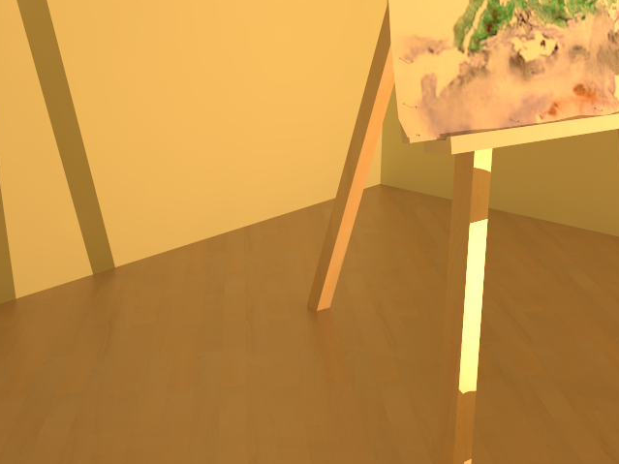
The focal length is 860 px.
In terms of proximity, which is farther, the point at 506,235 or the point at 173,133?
the point at 506,235

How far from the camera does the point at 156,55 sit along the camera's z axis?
2881 millimetres

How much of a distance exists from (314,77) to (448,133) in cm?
211

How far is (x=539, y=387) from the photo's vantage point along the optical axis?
214 cm

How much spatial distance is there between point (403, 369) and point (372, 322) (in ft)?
1.01

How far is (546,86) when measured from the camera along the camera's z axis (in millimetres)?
1596

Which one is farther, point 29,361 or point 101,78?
point 101,78

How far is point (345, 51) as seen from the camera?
3627 millimetres

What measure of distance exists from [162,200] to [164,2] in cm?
67

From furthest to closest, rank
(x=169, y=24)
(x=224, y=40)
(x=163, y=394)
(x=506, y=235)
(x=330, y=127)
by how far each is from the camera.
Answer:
(x=330, y=127) → (x=506, y=235) → (x=224, y=40) → (x=169, y=24) → (x=163, y=394)

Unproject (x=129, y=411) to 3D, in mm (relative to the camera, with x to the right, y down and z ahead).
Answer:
(-417, 417, 2038)

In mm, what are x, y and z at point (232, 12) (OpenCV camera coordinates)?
(-271, -786, 3095)

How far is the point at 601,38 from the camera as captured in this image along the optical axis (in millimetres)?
1679

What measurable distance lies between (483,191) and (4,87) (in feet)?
5.01

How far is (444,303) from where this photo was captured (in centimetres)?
266

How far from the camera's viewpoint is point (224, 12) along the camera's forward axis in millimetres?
3065

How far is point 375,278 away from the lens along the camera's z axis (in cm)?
286

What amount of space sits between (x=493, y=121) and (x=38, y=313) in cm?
160

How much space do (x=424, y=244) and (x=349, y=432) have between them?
136 centimetres

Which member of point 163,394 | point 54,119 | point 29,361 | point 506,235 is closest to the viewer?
point 163,394

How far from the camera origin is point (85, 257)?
2.84 meters

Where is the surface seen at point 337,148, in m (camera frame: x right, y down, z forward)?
(0.12, -0.36, 3.73)

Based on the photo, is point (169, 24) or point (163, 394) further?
point (169, 24)
